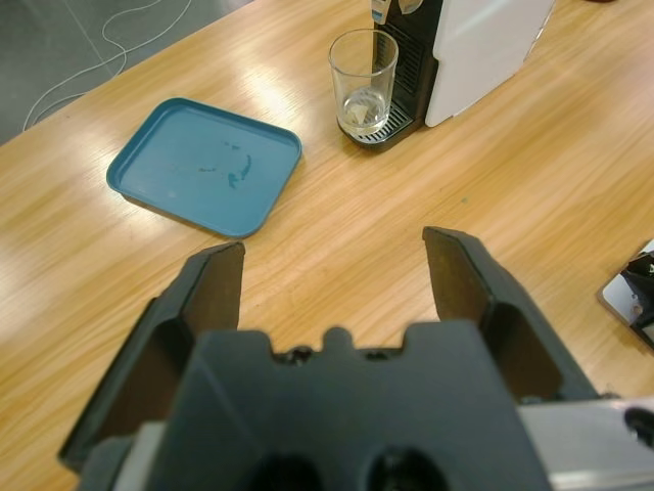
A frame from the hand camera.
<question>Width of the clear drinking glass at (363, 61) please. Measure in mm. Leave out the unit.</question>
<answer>63</answer>
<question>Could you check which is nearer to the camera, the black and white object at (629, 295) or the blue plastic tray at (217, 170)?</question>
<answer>black and white object</answer>
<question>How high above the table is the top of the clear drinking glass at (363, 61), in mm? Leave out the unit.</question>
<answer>108</answer>
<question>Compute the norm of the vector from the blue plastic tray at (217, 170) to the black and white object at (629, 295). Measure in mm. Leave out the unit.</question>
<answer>500</answer>
